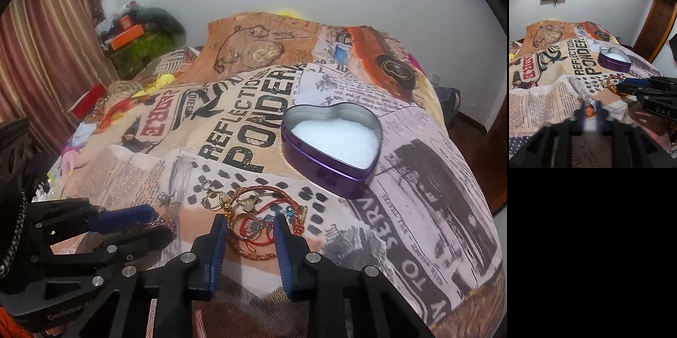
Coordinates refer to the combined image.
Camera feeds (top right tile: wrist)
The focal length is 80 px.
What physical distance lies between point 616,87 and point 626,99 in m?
0.032

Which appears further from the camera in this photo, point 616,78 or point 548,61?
point 548,61

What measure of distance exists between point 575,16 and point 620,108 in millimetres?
1473

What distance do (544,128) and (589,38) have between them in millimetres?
477

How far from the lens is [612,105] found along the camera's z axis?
0.132m

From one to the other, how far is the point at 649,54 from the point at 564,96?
79.98 inches

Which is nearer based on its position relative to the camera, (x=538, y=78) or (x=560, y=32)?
(x=538, y=78)

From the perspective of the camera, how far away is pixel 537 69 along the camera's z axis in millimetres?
185

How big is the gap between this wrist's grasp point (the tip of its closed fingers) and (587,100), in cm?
1.0

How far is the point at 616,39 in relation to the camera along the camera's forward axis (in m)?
1.375

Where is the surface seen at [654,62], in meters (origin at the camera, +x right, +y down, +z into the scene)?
(0.955, -0.336, 0.915)

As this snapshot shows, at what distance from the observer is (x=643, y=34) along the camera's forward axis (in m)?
1.388

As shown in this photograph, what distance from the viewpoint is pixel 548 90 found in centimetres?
14.6

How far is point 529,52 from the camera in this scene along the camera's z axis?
32.0cm

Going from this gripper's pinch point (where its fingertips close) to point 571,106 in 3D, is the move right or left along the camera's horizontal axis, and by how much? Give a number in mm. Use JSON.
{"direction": "left", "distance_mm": 33}

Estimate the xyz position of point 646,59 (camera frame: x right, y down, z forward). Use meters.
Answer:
(1.310, -0.586, 1.552)

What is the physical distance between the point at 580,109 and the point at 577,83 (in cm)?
6.5

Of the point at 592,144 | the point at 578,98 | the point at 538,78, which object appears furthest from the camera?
the point at 538,78

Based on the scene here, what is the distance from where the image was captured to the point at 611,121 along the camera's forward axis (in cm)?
7.8

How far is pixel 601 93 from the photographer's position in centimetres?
15.2

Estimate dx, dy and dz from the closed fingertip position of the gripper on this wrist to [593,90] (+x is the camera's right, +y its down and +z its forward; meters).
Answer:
(0.003, -0.021, 0.023)

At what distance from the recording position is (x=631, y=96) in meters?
0.154

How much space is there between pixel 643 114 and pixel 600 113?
0.273 ft

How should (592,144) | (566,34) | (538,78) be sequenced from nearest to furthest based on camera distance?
(592,144) → (538,78) → (566,34)

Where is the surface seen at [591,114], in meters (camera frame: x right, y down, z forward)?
(-0.002, 0.048, 0.117)

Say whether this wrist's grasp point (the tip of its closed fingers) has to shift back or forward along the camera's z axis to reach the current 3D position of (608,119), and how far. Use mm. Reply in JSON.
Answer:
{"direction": "back", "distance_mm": 49}

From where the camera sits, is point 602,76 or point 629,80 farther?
point 602,76
